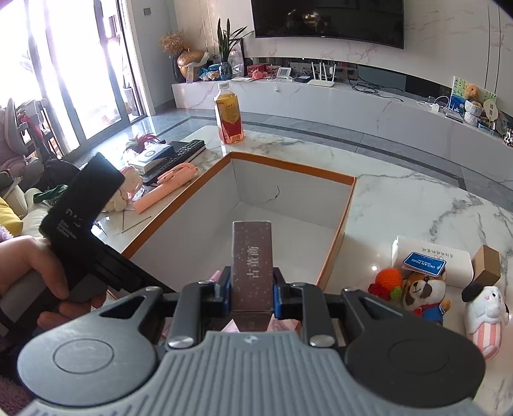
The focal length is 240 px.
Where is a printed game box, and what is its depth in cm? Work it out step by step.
Location: (252, 261)
Edges: (231, 275), (272, 276)
Span in the image = √((272 - 231)² + (276 - 275)²) = 41 px
True span ≈ 2.0 cm
Depth = focal length × true span / span in the image = 240 × 2.0 / 41 = 11.7 cm
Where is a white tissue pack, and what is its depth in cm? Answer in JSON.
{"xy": [449, 266], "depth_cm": 28.2}
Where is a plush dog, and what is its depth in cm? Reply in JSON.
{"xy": [425, 293], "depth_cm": 23.4}
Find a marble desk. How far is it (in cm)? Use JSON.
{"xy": [401, 192], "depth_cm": 46.3}
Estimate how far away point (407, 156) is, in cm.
132.7
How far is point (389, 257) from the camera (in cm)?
34.9
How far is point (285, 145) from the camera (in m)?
0.650
